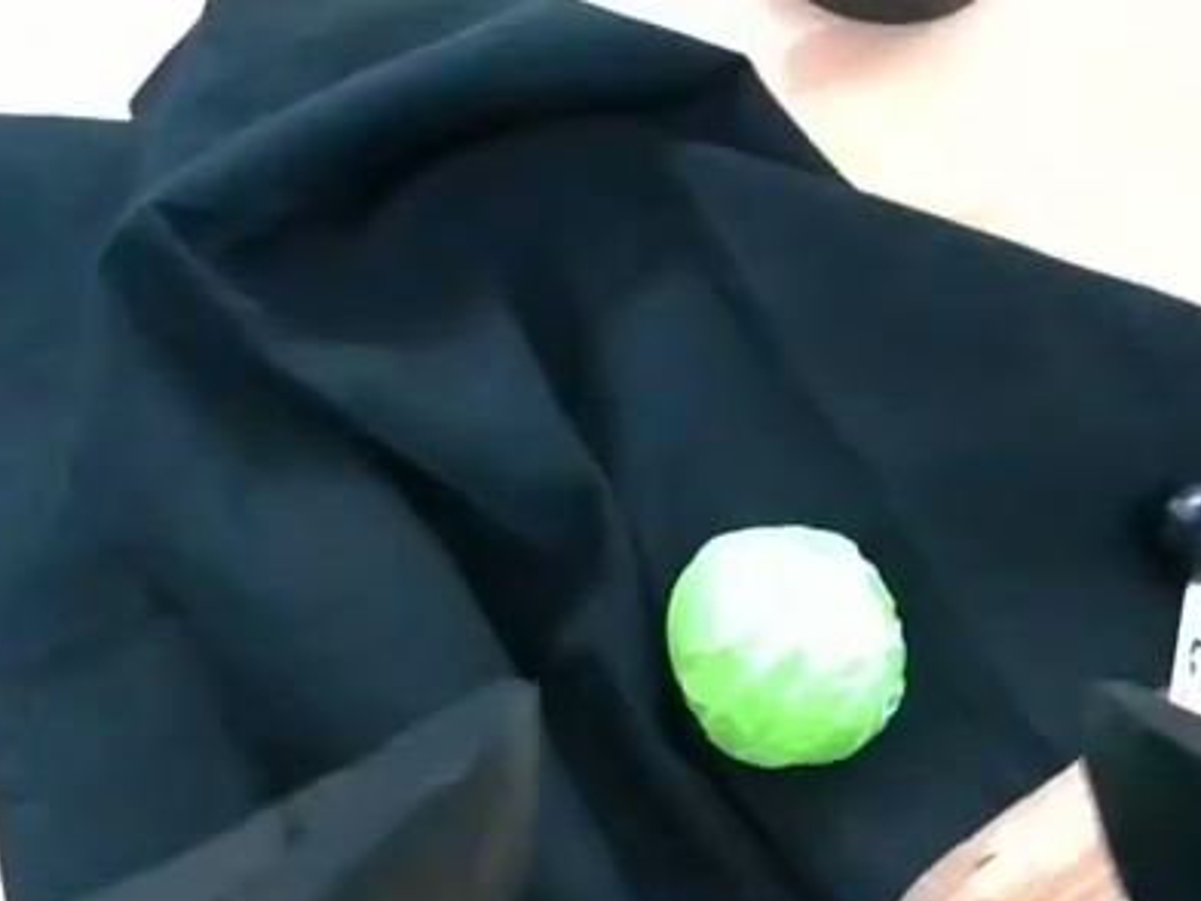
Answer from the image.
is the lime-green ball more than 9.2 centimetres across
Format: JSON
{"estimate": false}
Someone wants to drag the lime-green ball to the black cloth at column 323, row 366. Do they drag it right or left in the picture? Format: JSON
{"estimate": "left"}
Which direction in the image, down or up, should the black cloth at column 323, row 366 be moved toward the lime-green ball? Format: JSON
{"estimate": "down"}
